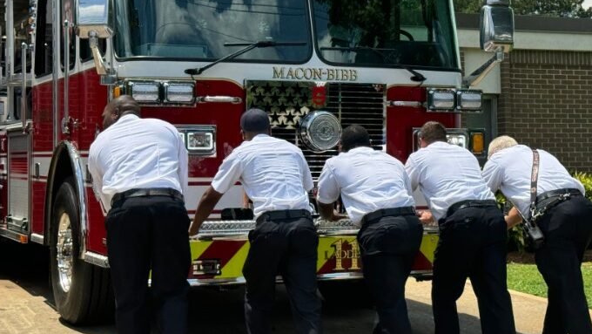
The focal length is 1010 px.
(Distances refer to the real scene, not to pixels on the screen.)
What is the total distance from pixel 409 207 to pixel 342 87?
4.51ft

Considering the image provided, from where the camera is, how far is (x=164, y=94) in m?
6.72

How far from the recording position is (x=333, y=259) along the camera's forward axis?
22.4 ft

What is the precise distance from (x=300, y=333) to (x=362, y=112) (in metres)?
2.03

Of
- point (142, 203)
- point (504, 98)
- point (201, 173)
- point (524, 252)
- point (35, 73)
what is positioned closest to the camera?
point (142, 203)

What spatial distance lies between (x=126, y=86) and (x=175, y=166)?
863 millimetres

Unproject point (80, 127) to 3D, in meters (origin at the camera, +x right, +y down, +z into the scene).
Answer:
(-1.59, -0.29, 7.50)

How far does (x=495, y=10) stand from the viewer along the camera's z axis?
7.51 m

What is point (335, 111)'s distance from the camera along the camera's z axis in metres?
7.31

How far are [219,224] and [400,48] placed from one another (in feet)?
6.77

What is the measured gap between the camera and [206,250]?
656 cm

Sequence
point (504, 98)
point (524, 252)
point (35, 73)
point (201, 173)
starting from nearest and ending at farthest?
point (201, 173), point (35, 73), point (524, 252), point (504, 98)

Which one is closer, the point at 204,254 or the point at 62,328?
the point at 204,254

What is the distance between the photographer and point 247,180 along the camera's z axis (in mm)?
6208

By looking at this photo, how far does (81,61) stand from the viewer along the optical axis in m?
7.62

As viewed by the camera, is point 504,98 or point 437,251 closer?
point 437,251

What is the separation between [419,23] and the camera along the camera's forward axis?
7.81 metres

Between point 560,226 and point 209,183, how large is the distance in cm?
237

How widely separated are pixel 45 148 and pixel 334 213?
9.73 ft

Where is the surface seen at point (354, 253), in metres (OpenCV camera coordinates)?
(0.40, 0.58, 6.86)

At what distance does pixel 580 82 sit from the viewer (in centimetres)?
1620

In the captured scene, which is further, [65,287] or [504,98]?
[504,98]

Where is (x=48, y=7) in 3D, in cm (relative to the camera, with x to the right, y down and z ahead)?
(-209, -135, 861)
